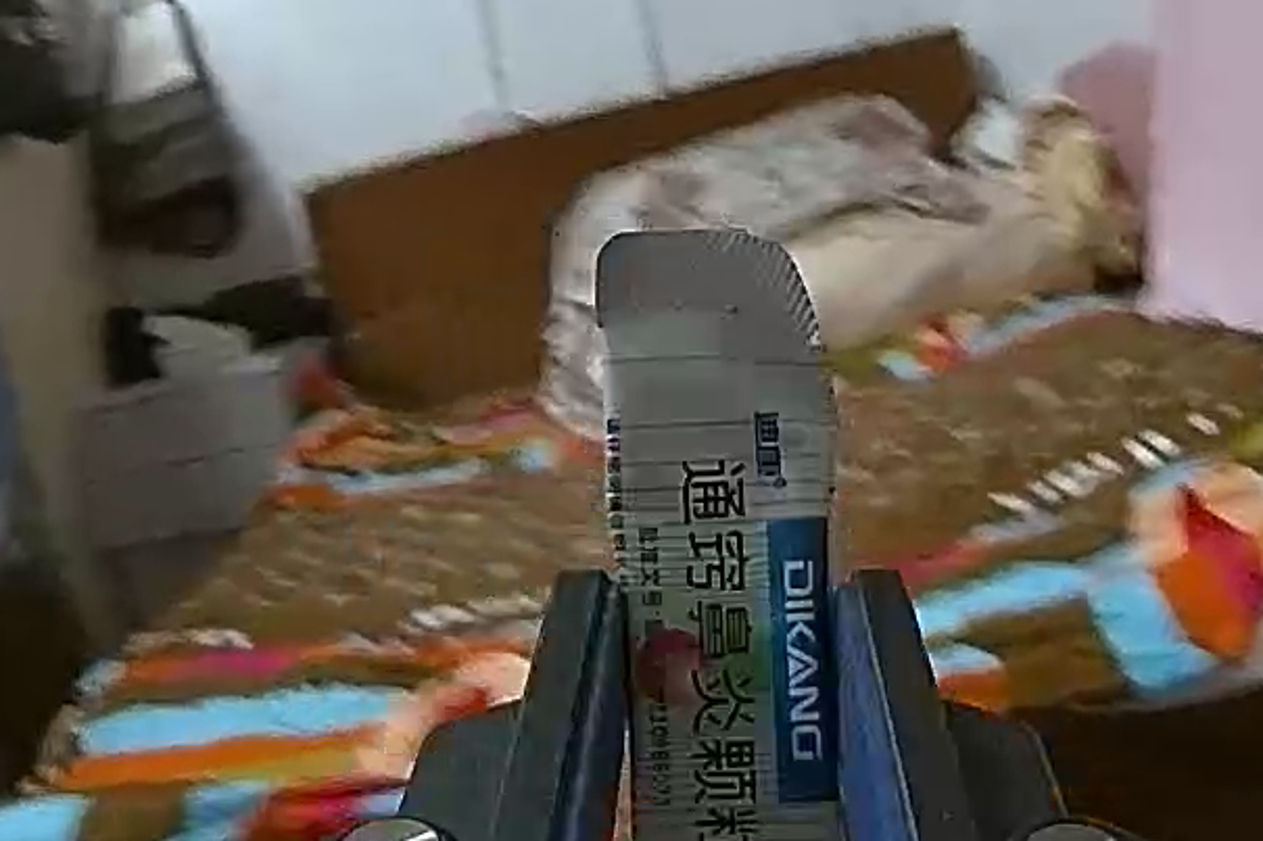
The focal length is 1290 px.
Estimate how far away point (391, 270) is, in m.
2.563
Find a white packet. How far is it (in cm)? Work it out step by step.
Pixel: (715, 357)
Edges: (631, 642), (829, 630)
Size in pixels = √((829 - 631)² + (642 - 630)²) = 198 px
Actual size ≈ 1.8 cm
Distance = focal length × actual size / size in pixels = 1290 × 1.8 / 198 = 11.7 cm
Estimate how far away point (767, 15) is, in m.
2.701
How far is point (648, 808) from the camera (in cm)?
10.8
